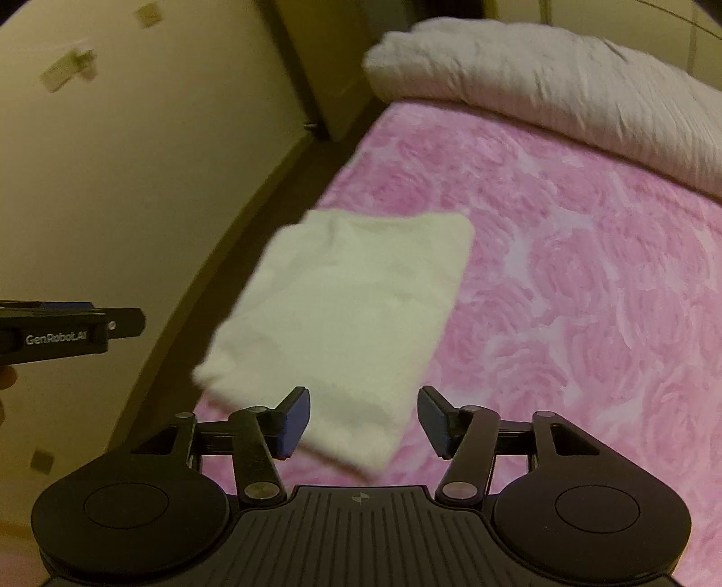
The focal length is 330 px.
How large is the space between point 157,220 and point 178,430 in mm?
1131

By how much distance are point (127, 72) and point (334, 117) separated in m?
0.96

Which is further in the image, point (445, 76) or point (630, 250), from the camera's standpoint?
point (445, 76)

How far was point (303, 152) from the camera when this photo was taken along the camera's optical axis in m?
1.46

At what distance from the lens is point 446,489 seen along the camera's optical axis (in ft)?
0.18

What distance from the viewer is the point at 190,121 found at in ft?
3.01

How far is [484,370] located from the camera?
0.32 m

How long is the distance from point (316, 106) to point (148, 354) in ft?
4.22

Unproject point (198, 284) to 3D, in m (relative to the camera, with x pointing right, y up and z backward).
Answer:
(-0.625, 0.085, -1.172)

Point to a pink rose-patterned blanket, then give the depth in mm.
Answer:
(587,280), 340 mm

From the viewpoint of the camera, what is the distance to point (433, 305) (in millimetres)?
337

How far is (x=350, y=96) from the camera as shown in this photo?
4.619 feet

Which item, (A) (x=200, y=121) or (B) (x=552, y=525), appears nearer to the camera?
(B) (x=552, y=525)

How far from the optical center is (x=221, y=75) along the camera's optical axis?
3.067ft

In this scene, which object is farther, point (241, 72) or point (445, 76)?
point (241, 72)

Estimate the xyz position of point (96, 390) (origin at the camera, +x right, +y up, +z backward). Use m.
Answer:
(-0.906, -0.289, -0.844)

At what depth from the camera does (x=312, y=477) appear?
29.8 centimetres

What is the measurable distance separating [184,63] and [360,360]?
1.17 m
